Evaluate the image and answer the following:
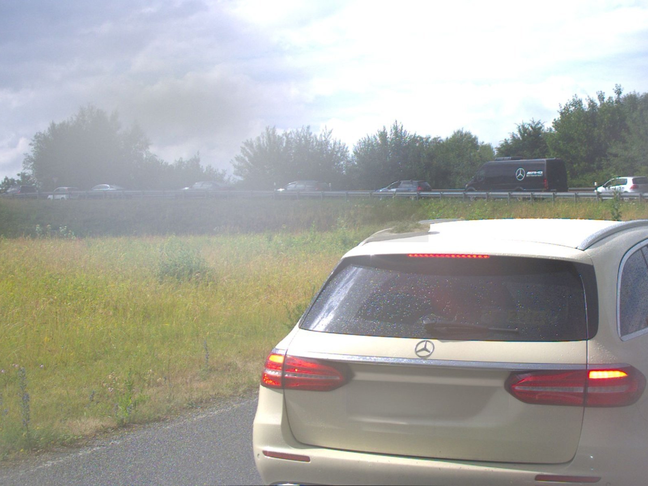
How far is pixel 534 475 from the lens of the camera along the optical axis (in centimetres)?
529

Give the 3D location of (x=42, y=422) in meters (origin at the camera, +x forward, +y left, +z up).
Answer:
(10.74, 2.18, -1.38)

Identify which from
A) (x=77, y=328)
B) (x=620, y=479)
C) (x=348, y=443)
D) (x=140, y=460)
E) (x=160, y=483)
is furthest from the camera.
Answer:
(x=77, y=328)

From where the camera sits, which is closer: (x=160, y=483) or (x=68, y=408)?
(x=160, y=483)

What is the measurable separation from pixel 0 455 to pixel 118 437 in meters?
1.00

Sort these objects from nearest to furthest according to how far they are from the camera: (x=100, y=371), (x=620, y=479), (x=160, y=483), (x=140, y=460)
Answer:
(x=620, y=479) → (x=160, y=483) → (x=140, y=460) → (x=100, y=371)

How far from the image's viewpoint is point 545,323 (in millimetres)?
5327

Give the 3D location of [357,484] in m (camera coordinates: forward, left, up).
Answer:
(5.49, -0.13, -0.95)

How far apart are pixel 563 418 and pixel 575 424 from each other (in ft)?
0.16

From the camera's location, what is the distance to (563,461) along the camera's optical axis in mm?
5272

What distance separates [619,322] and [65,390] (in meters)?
7.78

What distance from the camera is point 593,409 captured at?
532 cm

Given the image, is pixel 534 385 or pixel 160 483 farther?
pixel 160 483

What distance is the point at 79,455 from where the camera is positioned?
28.8 ft

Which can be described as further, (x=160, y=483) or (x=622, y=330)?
(x=160, y=483)

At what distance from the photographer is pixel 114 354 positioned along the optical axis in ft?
49.5

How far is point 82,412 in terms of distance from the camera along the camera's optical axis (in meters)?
11.1

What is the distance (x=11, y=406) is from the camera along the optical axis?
10.5 meters

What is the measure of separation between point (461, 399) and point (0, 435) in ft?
16.6

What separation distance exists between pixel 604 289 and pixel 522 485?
2.89 ft

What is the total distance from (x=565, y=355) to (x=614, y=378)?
20 centimetres

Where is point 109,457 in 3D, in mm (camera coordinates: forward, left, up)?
(8712, 1346, -1334)

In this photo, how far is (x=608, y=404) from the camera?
524 cm
